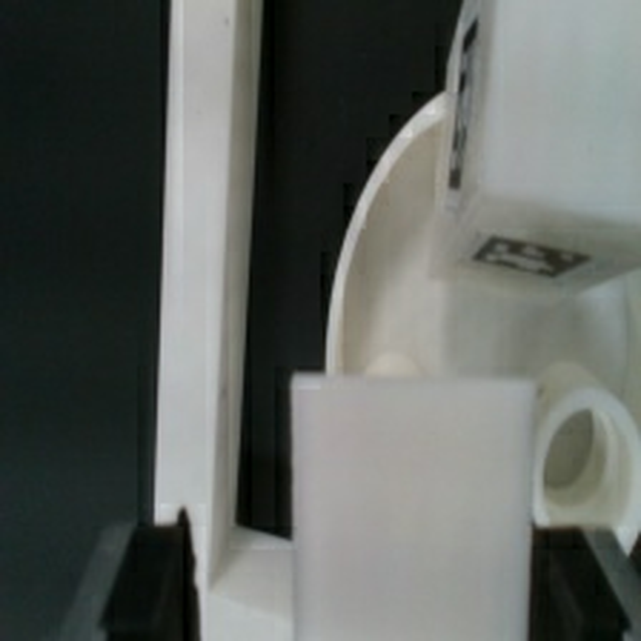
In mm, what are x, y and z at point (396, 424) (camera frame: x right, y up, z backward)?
(10, -9, -65)

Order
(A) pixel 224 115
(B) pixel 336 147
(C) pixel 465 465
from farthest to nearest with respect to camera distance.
(B) pixel 336 147, (A) pixel 224 115, (C) pixel 465 465

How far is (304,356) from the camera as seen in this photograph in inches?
6.88

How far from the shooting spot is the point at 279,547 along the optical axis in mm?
176

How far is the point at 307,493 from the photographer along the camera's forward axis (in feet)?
0.22

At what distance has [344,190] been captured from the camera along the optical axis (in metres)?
0.17

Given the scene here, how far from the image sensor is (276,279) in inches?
6.84

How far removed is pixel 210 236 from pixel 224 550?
0.07 m

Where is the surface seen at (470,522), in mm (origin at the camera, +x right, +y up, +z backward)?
(20, -16, -63)

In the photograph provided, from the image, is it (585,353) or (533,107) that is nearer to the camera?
(533,107)

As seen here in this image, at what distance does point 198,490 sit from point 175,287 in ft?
0.13

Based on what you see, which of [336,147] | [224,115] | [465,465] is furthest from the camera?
[336,147]

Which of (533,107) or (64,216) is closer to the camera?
(533,107)

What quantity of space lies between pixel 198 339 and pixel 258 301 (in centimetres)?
3.2

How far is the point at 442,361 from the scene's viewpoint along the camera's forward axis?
163mm

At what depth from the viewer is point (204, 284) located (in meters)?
0.15

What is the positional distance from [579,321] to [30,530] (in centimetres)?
22.8

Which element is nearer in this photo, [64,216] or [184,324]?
[184,324]

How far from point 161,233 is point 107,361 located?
1.54 inches

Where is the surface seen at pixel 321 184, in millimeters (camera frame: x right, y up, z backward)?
(-1, 27, -168)

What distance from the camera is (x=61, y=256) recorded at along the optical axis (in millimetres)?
183

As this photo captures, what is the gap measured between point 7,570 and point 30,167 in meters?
0.10

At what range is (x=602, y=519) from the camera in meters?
0.15
